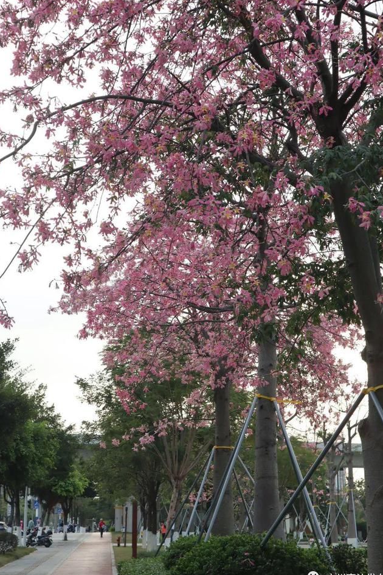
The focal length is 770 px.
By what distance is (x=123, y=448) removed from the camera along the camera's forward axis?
29897 mm

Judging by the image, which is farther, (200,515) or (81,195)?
(200,515)

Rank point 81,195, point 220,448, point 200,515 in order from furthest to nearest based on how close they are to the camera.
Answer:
point 200,515 > point 220,448 > point 81,195

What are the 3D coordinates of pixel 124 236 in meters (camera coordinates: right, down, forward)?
(-0.99, -0.75, 11.41)

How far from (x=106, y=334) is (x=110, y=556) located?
22.7 metres

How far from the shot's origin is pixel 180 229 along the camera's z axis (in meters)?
10.2

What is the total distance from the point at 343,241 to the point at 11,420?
59.9 feet

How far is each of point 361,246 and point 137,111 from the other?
3.22m

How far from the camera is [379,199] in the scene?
7.49 metres

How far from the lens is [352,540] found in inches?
1398

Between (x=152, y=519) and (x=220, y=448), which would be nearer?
(x=220, y=448)

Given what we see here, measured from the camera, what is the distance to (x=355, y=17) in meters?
8.46

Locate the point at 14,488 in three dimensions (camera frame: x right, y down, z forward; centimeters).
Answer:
(-777, 882, 3397)

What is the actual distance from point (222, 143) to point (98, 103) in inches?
72.3

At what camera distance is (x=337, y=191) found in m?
8.38

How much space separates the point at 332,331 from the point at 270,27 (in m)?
12.0

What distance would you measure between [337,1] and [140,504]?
45.1 m

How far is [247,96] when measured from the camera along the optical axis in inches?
362

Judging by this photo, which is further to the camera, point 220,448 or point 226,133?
point 220,448

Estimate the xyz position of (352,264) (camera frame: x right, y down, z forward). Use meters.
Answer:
(1.78, -0.25, 8.48)

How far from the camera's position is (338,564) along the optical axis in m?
14.1

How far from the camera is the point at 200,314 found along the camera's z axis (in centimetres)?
1694

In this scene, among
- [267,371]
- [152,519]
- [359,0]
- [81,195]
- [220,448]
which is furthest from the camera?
[152,519]
